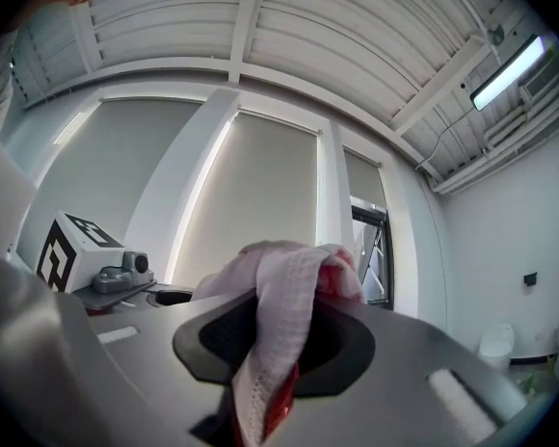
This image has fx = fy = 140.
Measured in 3D, the distance from the spot at pixel column 333, row 207 to the spot at pixel column 348, row 163 is 76.3 cm.
In the real scene, the spot at pixel column 301, row 185 and the spot at pixel column 400, row 169 are separated by 126.7 cm, point to point.
Between the spot at pixel column 333, row 207 and the spot at pixel column 301, row 185, the one that lies farther from the camera is the spot at pixel column 301, row 185.
